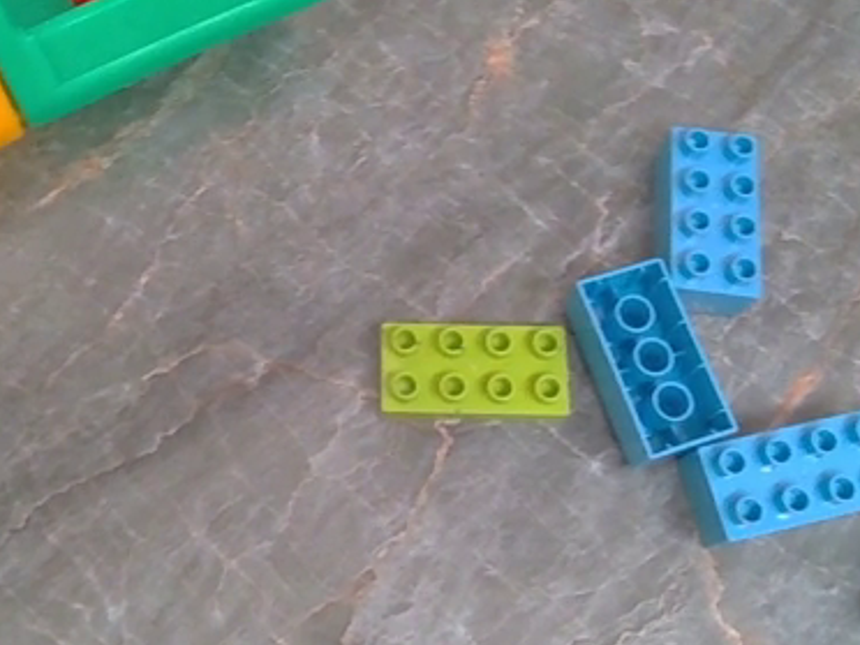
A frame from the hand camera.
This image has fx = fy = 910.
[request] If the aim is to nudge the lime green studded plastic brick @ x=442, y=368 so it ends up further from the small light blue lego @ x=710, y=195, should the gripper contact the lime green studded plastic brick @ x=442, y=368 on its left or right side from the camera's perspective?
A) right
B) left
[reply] A
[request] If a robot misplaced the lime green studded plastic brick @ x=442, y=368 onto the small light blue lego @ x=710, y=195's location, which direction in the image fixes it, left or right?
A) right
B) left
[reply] B
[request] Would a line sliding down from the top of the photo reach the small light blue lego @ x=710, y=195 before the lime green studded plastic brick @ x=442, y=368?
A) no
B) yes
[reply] B
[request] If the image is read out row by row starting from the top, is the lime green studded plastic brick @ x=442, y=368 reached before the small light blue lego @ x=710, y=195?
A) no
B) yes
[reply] A
